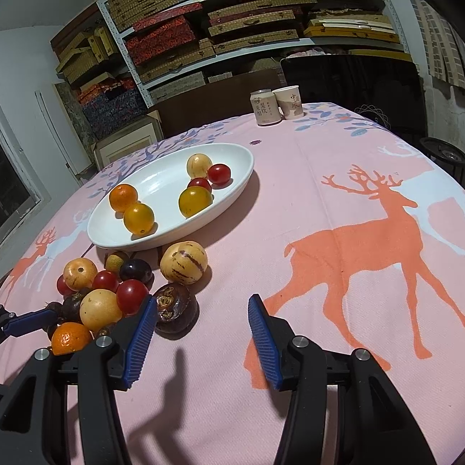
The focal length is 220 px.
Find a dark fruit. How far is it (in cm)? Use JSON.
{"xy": [135, 268], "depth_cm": 19.7}
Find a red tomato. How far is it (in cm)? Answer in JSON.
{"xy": [131, 291], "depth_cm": 17.5}
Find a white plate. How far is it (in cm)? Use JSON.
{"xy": [159, 183], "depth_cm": 38.2}
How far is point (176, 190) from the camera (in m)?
0.334
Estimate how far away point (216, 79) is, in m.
1.133
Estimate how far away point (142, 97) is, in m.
1.271
